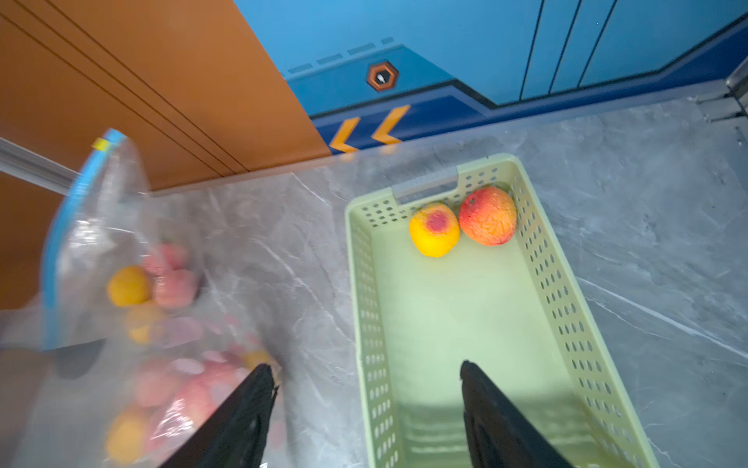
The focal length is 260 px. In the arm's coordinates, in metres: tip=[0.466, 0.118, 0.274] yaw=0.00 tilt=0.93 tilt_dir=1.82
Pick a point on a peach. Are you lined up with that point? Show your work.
Peach: at (433, 229)
Spot straight below the gripper: (433, 364)
Offset right in the picture ≈ 0.018 m
Offset up in the picture ≈ 0.139 m
Picture right, in the arm's axes = (cos(yaw), sin(yaw)) = (cos(0.00), sin(0.00)) = (1.000, 0.000)
Picture up, in the arm's axes = (-sin(yaw), cos(yaw)) = (0.000, 1.000)
Move = offset right × picture right + offset up × picture up = 0.018 × (1.000, 0.000) + 0.139 × (0.000, 1.000) = (0.018, 0.139) m
New position = tip + move = (0.466, 0.118) + (0.018, 0.139) = (0.484, 0.257) m
Distance to move = √(0.018² + 0.139²) = 0.140 m
Lined up (within 0.02 m)? 0.140 ≥ 0.02, so no
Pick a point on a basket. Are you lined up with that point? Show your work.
Basket: at (546, 276)
Spot straight below the gripper: (433, 364)
Offset right in the picture ≈ 0.128 m
Offset up in the picture ≈ 0.081 m
Picture right, in the arm's axes = (cos(yaw), sin(yaw)) = (cos(0.00), sin(0.00)) = (1.000, 0.000)
Picture up, in the arm's axes = (-sin(yaw), cos(yaw)) = (0.000, 1.000)
Move = offset right × picture right + offset up × picture up = 0.128 × (1.000, 0.000) + 0.081 × (0.000, 1.000) = (0.128, 0.081) m
New position = tip + move = (0.466, 0.118) + (0.128, 0.081) = (0.594, 0.199) m
Distance to move = √(0.128² + 0.081²) = 0.151 m
Lined up (within 0.02 m)? 0.151 ≥ 0.02, so no
